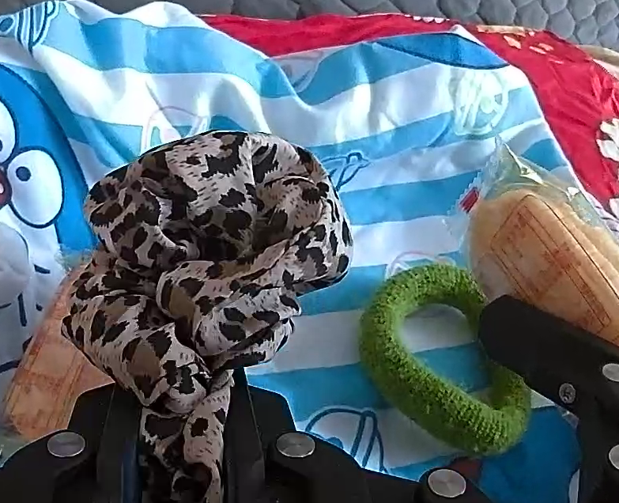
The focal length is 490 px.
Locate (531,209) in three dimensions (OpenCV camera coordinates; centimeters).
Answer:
(6.0, -1.0, 12.0)

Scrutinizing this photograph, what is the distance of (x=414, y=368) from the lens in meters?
0.17

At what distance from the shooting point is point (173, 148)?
3.95 inches

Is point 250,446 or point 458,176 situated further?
point 458,176

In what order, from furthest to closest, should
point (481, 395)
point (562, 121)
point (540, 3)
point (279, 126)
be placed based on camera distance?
1. point (540, 3)
2. point (562, 121)
3. point (279, 126)
4. point (481, 395)

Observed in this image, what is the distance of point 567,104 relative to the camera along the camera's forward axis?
1.135ft

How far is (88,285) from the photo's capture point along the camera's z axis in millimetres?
98

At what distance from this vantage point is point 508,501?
16.0cm

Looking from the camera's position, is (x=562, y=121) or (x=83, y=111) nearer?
(x=83, y=111)

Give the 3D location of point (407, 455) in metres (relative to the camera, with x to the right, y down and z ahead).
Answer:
(0.040, 0.075, 0.170)

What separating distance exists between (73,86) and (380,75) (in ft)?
0.44

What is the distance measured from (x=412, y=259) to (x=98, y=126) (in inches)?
5.94

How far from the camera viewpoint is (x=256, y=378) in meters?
0.18

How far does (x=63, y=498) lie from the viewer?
6.3 centimetres

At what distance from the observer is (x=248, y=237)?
0.10 metres

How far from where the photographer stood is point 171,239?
9.9cm

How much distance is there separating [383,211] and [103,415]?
0.605 feet

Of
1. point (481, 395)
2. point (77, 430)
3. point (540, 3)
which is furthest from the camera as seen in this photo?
point (540, 3)

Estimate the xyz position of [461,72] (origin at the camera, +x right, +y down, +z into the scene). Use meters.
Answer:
(0.075, -0.081, 0.213)

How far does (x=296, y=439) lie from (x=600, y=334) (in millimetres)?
79

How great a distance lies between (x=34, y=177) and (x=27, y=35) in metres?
0.06

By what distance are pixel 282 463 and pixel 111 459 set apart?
0.093 ft

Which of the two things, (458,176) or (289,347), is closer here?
(289,347)
